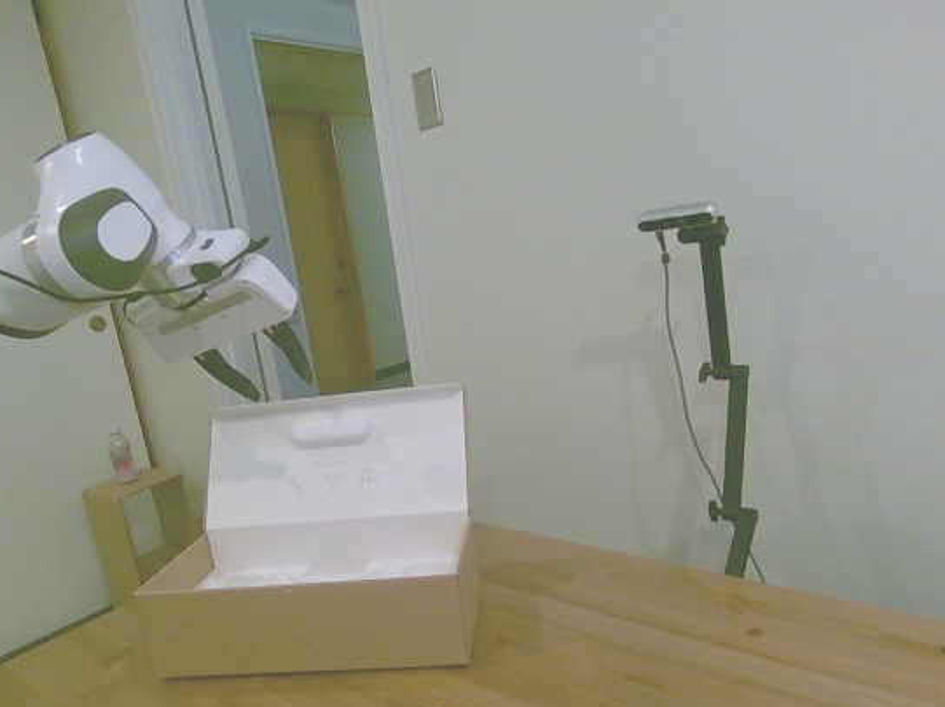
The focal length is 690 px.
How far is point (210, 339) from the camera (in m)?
0.812
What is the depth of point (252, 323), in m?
0.788
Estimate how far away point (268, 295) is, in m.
0.752
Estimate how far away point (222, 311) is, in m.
0.780
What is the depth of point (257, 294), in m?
0.757
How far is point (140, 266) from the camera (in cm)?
65.7
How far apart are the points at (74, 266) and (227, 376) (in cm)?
26.9
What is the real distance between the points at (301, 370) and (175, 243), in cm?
20.2
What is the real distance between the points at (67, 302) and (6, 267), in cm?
5.8
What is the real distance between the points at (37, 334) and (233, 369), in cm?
22.3
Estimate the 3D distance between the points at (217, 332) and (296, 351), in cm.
9.2
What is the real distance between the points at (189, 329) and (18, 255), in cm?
20.3
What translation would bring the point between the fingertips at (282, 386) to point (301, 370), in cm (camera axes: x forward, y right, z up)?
-3.9, 3.4, 1.7
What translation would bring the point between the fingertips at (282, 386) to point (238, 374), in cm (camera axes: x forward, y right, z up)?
-0.8, -5.3, 1.5
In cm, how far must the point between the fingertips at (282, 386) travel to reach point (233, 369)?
6.3
